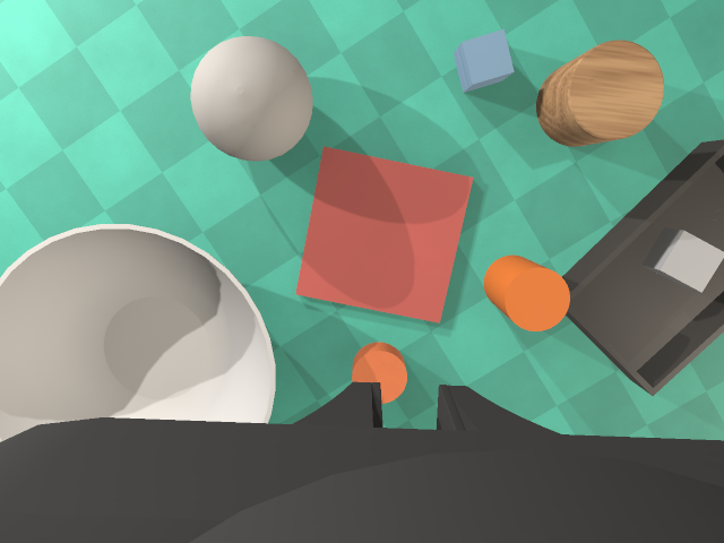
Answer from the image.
The camera is separated from the cylinder at (527, 292) by 34.2 centimetres.
The real-world distance between the cylinder at (527, 292) and the tile at (382, 234) is approximately 10.7 centimetres.
The Euclidean distance from the tray at (645, 298) to the bowl at (129, 333) measures 37.2 centimetres.
Relative to the camera, pixel (586, 233) sits at a depth of 39.7 centimetres.
In terms of distance to the camera, between the block at (483, 60) and the bowl at (129, 333) the larger belongs to the bowl.
Measured from the camera, the tray at (645, 298) is 40.1 centimetres away.
In this photo, of the ball at (251, 98) and the tile at (382, 234), the one closer to the camera is the ball.
